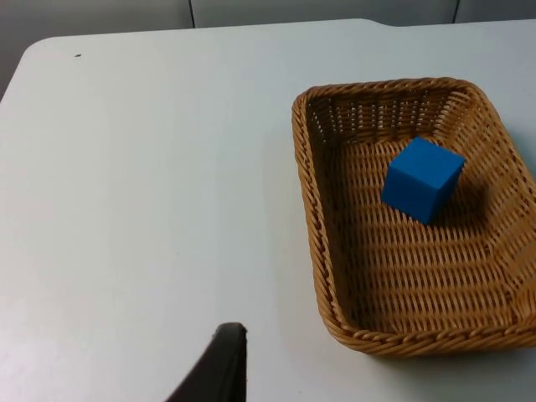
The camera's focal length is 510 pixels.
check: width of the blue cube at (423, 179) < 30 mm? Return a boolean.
False

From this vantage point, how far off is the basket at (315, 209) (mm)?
Roughly 439 mm

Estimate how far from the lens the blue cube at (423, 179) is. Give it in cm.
Roughly 45.8 cm

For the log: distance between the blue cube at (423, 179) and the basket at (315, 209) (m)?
Roughly 0.103 m

